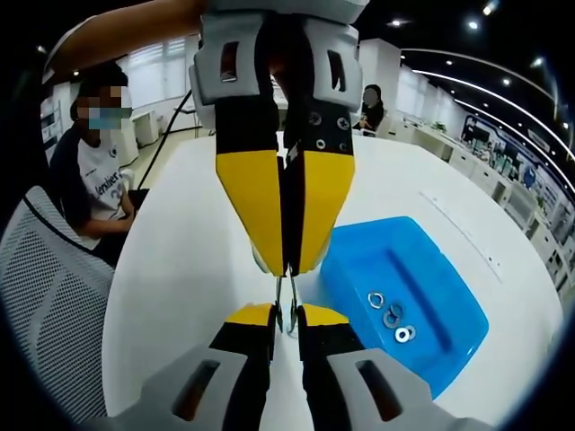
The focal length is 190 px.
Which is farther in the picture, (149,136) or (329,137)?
(149,136)

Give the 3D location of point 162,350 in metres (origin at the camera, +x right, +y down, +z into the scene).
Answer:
(-0.109, 0.113, 0.106)

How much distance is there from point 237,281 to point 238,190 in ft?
0.458

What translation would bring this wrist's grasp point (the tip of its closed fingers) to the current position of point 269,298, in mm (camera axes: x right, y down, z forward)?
(-23, 12, 39)

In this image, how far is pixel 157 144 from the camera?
3.015 metres

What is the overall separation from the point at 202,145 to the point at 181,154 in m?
0.078

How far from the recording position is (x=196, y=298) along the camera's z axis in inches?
6.07

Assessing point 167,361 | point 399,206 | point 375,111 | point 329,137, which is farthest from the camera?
point 375,111

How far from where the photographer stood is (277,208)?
65 millimetres

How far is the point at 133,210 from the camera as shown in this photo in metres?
0.588

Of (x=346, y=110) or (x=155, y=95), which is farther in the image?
(x=155, y=95)

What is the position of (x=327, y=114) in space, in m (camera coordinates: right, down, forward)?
(0.015, -0.040, 0.064)

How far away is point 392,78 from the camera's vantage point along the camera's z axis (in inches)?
115.85

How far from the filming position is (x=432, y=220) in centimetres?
28.5

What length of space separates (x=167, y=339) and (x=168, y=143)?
13.042ft

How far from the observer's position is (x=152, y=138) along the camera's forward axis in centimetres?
293.3

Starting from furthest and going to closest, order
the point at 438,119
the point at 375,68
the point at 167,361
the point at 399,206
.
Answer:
the point at 438,119 > the point at 375,68 > the point at 399,206 > the point at 167,361

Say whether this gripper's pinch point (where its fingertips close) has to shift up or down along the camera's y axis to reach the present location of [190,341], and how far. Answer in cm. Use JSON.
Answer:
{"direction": "down", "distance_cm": 4.2}

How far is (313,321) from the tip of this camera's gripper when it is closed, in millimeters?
46

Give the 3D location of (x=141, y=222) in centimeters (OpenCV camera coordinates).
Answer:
(-22.4, 0.4, 22.5)

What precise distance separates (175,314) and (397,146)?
0.902 m

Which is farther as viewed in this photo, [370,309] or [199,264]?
[199,264]

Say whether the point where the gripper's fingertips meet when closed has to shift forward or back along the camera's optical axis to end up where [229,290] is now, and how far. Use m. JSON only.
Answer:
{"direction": "forward", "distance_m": 0.042}

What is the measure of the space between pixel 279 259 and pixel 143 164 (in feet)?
10.612

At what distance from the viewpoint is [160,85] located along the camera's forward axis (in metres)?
2.689

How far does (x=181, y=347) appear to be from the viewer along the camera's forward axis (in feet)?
0.373

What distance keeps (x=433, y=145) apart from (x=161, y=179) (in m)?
3.653
